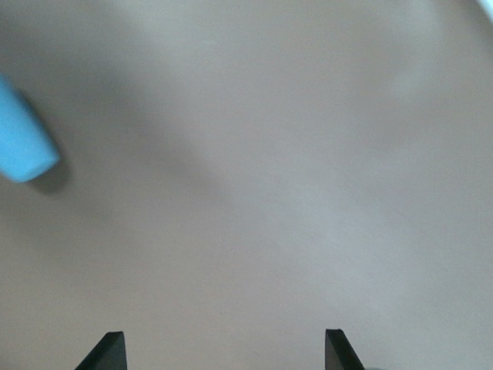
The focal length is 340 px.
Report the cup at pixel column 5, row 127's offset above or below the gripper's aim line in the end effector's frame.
126 mm up.
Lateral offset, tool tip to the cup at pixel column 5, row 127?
244 mm left.
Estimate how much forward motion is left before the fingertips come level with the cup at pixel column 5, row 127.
Approx. 210 mm.
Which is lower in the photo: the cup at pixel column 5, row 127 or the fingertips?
The fingertips.
